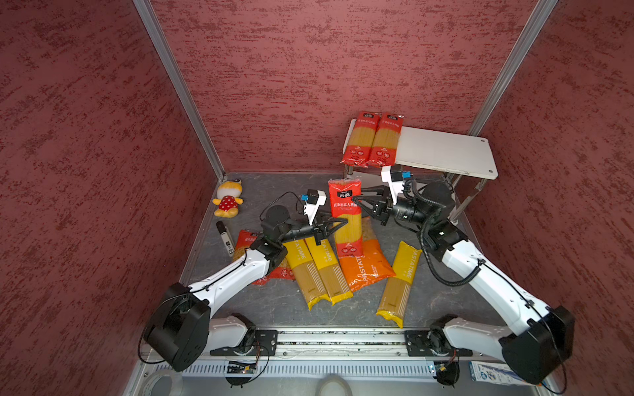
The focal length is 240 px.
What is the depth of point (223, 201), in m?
1.04
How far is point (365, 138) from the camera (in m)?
0.82
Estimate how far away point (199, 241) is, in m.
1.03
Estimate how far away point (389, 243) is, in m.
0.99
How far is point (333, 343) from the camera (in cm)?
76.9
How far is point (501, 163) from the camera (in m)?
0.91
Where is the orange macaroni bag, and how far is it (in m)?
(372, 266), 0.882 m
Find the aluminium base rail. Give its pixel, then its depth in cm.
(311, 353), 74.2 cm
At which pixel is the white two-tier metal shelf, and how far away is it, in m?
(449, 154), 1.327 m
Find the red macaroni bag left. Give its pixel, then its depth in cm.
(283, 271), 87.0 cm
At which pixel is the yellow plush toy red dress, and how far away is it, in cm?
(228, 200), 104.4 cm
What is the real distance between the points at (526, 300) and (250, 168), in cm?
115.5
